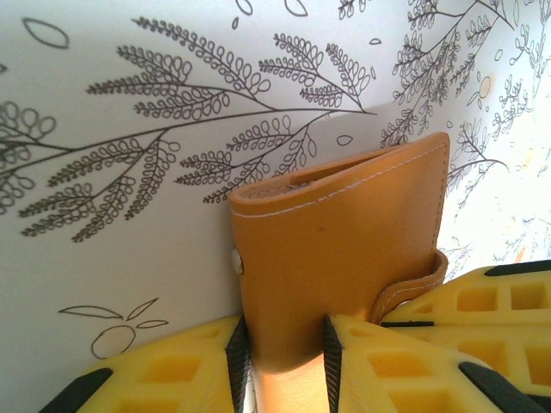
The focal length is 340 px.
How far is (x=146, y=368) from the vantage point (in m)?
0.065

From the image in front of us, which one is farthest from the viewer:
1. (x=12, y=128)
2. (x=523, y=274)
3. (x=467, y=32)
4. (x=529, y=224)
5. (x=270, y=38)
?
(x=529, y=224)

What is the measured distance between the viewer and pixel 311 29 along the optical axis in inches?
3.01

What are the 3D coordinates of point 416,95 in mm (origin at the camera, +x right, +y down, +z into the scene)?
(46, -37, 111)

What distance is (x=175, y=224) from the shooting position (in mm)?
71

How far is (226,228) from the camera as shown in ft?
0.261

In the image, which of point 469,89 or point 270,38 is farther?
point 469,89

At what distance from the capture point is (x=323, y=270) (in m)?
0.086

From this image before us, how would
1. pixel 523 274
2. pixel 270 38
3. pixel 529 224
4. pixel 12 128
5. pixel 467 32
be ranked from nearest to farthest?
pixel 12 128
pixel 270 38
pixel 523 274
pixel 467 32
pixel 529 224

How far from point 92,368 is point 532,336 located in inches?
3.79

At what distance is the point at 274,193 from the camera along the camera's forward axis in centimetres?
7.9

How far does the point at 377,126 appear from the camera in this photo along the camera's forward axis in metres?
0.103

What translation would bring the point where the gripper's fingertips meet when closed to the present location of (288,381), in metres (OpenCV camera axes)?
(0.001, 0.017, 0.004)

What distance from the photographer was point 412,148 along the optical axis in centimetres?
9.4

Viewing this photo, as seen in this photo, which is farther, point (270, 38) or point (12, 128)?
point (270, 38)

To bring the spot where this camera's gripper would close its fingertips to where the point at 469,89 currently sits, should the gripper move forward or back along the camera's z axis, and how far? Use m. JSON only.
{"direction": "forward", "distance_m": 0.038}

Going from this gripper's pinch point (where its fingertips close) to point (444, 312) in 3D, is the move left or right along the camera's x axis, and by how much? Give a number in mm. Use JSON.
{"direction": "right", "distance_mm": 45}

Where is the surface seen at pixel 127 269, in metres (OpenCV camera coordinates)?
(-0.030, 0.013, 0.067)

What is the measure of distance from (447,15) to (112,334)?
131 millimetres

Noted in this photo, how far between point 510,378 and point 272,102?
3.10 inches

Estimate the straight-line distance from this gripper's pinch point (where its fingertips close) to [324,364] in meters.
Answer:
0.021

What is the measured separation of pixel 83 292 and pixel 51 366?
0.63 inches

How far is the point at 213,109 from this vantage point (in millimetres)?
68

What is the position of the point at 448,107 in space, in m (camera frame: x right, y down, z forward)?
(0.064, -0.038, 0.126)

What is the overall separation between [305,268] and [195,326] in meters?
0.030

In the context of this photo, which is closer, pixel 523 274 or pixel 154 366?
pixel 154 366

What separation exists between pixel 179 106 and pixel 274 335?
0.059 metres
